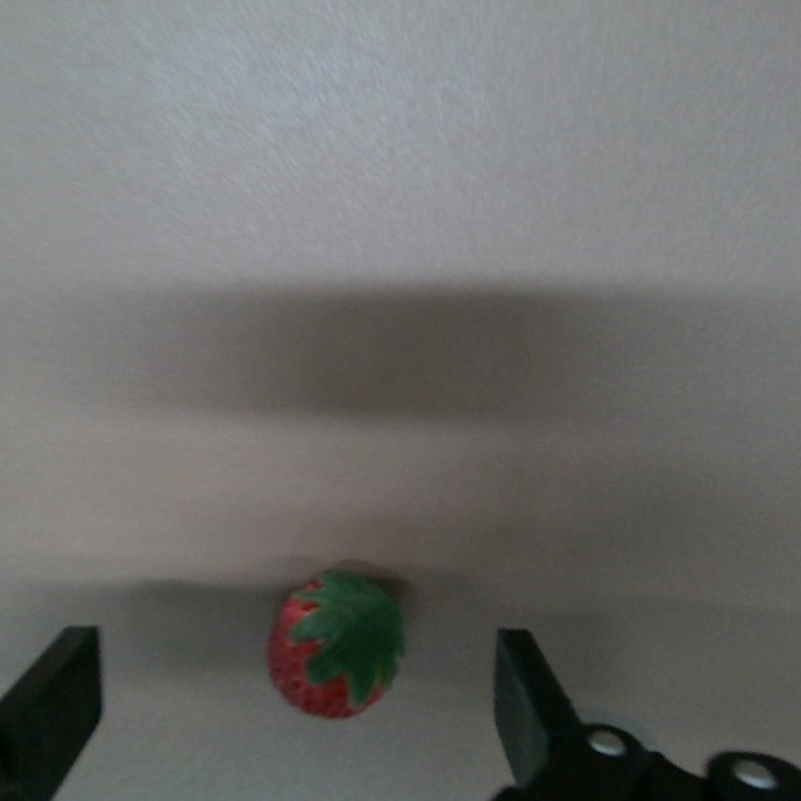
Sideways adjustment for the strawberry at (333, 651) (cm)? Just about 0.9 cm to the right.
